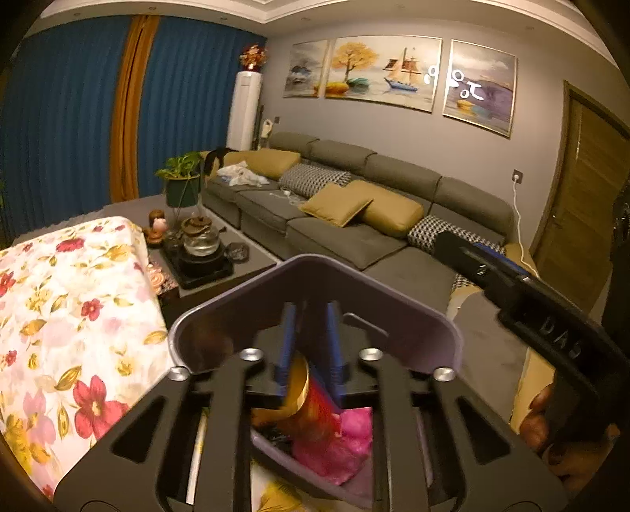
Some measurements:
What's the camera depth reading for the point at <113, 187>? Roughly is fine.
Approx. 2.0 metres.
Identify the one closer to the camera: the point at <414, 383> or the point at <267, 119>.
The point at <414, 383>.
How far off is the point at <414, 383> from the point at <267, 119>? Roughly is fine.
Approx. 3.4 metres.
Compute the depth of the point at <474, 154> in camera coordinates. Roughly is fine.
Approx. 1.5 metres.
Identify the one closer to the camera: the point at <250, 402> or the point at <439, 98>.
The point at <250, 402>.
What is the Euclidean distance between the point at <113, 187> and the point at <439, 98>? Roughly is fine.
Approx. 3.4 metres.
